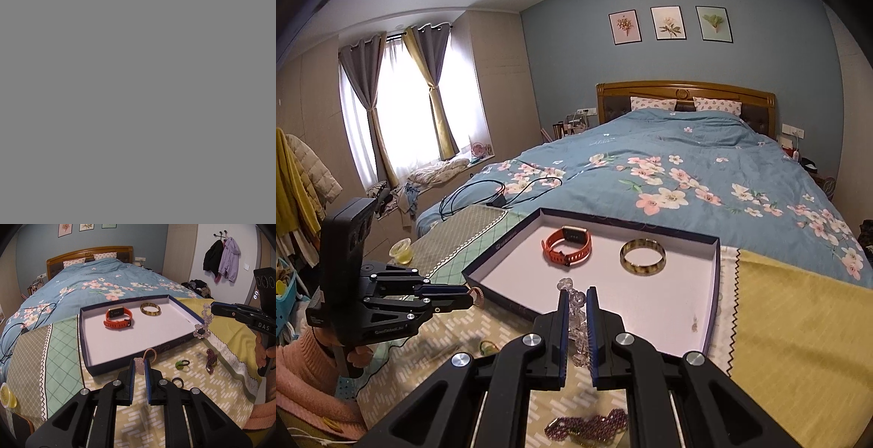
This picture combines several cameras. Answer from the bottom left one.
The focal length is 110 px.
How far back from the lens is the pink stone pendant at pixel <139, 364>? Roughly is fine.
I'd estimate 13 cm.
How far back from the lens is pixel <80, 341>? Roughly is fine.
I'd estimate 17 cm.
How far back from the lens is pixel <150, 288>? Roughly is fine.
I'd estimate 75 cm.
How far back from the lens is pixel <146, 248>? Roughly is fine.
I'd estimate 181 cm.
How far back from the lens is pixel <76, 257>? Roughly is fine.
I'd estimate 132 cm.
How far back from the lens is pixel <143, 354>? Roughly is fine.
I'd estimate 17 cm.
